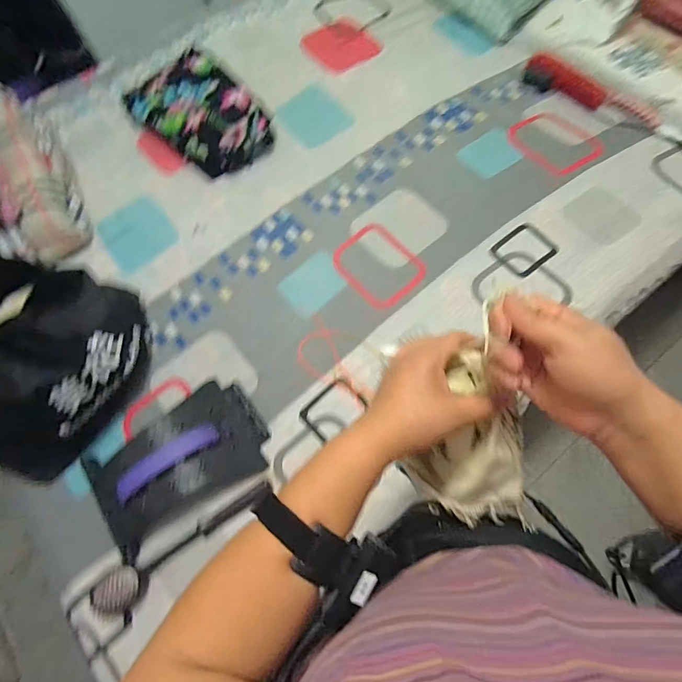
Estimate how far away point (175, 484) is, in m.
0.759
